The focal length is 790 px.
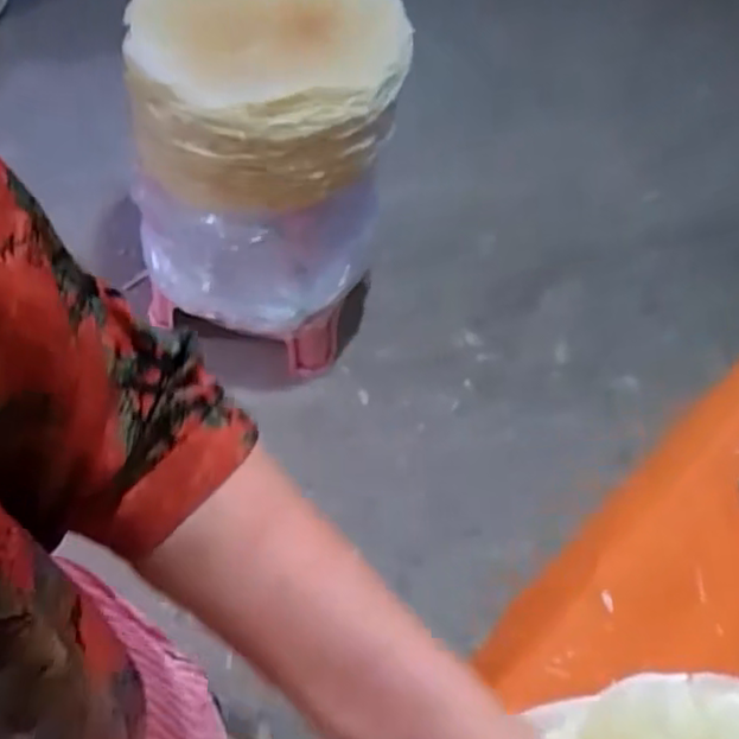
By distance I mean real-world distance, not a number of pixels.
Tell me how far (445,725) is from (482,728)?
0.045 ft

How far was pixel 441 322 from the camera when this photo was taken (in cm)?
161.6

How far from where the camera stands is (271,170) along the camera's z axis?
1.047m

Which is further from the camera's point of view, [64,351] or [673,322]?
[673,322]

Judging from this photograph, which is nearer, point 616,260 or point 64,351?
point 64,351

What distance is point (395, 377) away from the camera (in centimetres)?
154.7

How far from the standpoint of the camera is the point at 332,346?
160.7cm

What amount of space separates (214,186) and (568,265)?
3.061ft

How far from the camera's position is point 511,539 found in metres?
1.410

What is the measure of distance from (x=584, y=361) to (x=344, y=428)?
0.506 metres

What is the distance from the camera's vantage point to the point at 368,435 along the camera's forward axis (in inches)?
58.69

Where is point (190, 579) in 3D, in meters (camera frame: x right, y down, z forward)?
(-0.080, 0.092, 0.351)

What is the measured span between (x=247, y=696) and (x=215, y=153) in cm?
82.5

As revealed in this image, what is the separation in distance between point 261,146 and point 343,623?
801mm

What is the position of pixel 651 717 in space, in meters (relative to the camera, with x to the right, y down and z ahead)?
(0.168, 0.208, 0.517)

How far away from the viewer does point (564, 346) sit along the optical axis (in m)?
1.638

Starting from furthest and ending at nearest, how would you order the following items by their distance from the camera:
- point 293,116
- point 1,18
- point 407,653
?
1. point 1,18
2. point 293,116
3. point 407,653

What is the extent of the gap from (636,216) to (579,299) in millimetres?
271

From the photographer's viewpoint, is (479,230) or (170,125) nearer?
(170,125)

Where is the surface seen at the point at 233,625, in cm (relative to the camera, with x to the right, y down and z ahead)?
(-6.0, 10.9, 34.4)

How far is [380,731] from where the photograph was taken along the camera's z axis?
0.329 metres

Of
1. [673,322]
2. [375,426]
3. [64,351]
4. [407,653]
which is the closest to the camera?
[64,351]

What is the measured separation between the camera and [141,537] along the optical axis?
0.357 metres
